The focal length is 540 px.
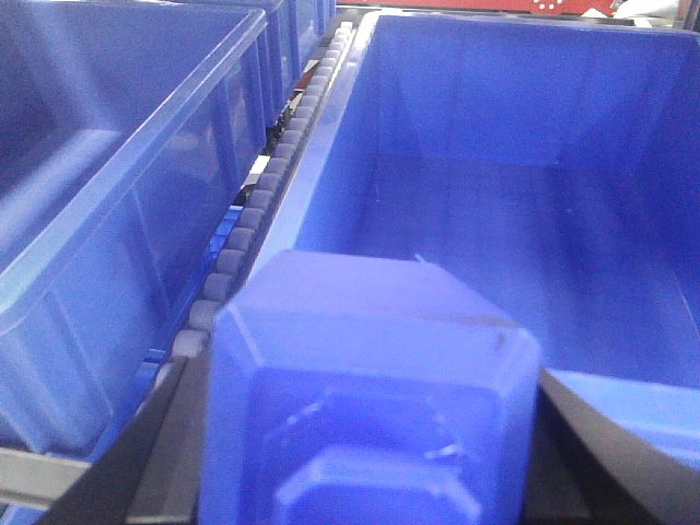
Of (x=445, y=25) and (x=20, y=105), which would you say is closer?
(x=445, y=25)

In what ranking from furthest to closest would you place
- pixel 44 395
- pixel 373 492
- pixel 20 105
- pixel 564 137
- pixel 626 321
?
pixel 20 105, pixel 564 137, pixel 626 321, pixel 44 395, pixel 373 492

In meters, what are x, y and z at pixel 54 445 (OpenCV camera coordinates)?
(-0.197, 0.135, 0.361)

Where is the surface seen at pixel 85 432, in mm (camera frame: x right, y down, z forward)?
(-182, 131, 374)

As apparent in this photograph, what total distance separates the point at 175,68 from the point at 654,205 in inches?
22.59

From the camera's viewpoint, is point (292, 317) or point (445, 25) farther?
point (445, 25)

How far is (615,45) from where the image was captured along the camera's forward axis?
0.57 m

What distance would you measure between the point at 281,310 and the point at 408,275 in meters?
0.03

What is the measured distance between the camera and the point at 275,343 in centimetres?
6.8

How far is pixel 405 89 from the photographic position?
63.1cm

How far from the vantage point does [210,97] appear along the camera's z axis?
1.634 ft

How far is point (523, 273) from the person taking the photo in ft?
1.72

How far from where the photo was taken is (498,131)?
0.64m

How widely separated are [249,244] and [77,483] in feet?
1.60

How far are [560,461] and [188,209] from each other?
44.4 cm

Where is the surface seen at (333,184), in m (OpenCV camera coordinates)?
(-0.013, -0.044, 0.400)

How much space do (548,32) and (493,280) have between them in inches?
10.69

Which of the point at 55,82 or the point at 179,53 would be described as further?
the point at 55,82

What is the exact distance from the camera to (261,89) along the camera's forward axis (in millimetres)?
660

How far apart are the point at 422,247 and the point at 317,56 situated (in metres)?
0.57

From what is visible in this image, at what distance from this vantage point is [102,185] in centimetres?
35.5

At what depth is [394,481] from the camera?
6.2 cm

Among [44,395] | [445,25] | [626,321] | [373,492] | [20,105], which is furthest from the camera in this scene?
[20,105]
